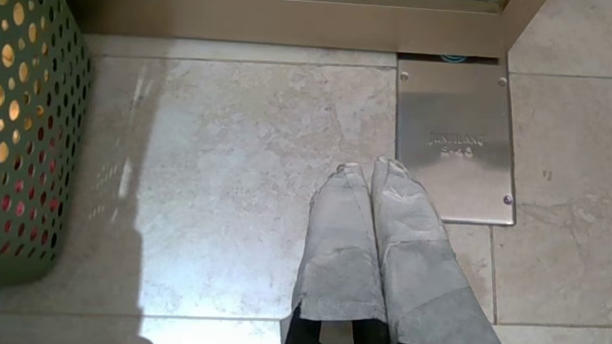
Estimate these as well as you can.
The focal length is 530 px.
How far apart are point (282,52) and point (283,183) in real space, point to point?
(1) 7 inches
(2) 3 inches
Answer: 1
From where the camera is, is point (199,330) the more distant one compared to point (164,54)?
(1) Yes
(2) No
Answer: 2
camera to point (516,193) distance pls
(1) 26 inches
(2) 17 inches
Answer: 1
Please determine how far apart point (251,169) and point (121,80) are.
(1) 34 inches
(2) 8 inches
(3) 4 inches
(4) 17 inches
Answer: 2
